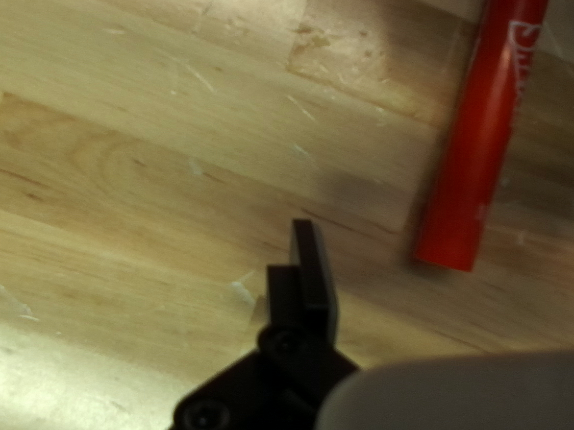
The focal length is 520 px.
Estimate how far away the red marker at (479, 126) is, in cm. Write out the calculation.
Real size ≈ 1.8 cm
Endpoints: (454, 119), (511, 135)
Size in pixels = sqrt((511 - 454)^2 + (135 - 119)^2) = 59 px
Distance from the camera = focal length * real size / size in pixels = 520 * 1.8 / 59 = 15.9 cm
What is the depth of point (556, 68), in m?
0.171
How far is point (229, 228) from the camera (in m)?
0.169
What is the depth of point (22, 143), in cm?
16.2
